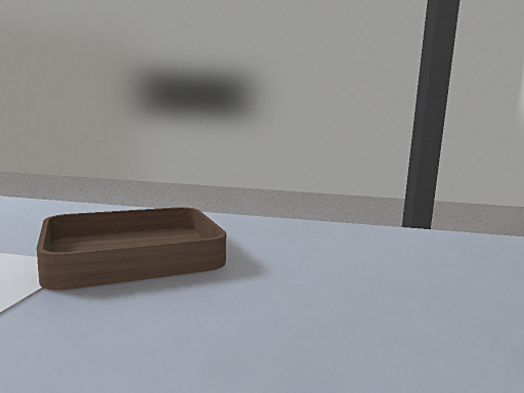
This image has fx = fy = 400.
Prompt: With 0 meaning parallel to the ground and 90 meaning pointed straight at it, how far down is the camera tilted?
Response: 12 degrees.

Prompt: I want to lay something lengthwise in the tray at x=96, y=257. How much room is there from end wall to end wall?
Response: 11cm.

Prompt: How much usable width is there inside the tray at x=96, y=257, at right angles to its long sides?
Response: 9cm.

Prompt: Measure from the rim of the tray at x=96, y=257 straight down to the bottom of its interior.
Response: 2cm.

